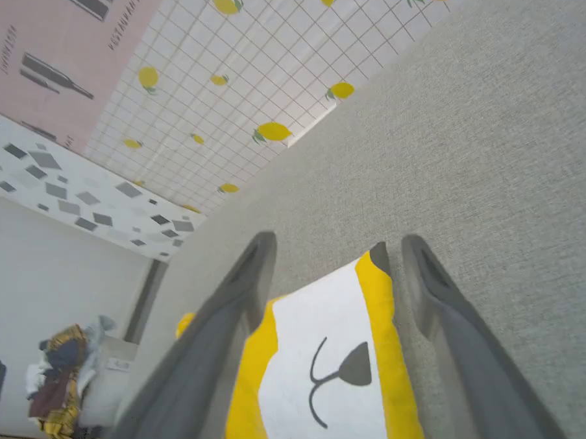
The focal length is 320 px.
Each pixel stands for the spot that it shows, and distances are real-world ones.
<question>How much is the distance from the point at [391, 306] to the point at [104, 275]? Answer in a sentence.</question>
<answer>In the real scene, the point at [391, 306] and the point at [104, 275] are separated by 1.951 m, point to point.</answer>
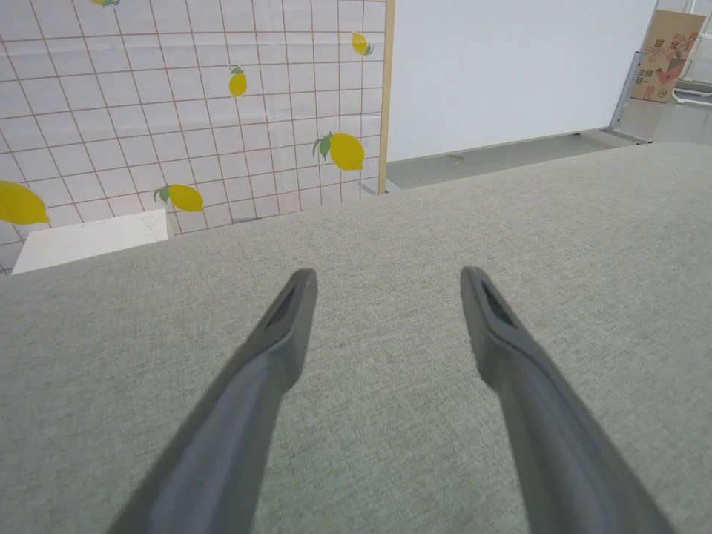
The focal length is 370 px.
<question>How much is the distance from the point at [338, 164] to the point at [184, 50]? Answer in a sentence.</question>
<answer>In the real scene, the point at [338, 164] and the point at [184, 50] are separated by 0.349 m, point to point.</answer>
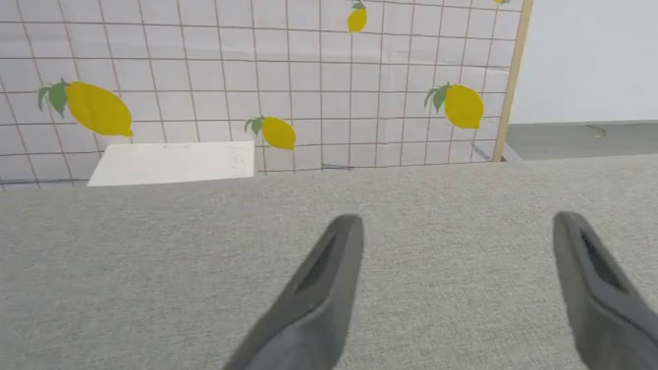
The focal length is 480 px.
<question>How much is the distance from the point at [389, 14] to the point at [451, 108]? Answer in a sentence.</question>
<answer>In the real scene, the point at [389, 14] and the point at [451, 108] are separated by 0.209 m, point to point.</answer>
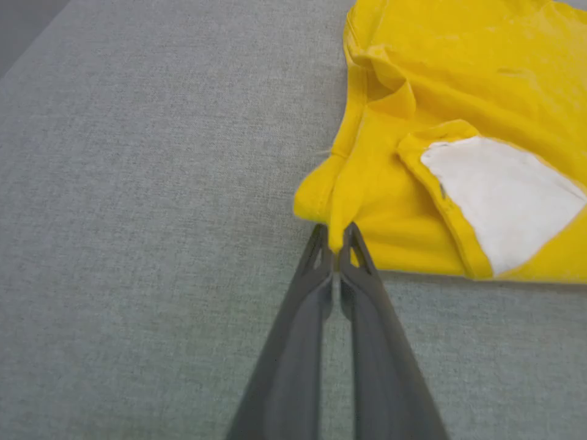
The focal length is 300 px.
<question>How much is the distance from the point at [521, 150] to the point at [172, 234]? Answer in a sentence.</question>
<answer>In the real scene, the point at [521, 150] and the point at [172, 234] are separated by 0.180 m, point to point.</answer>
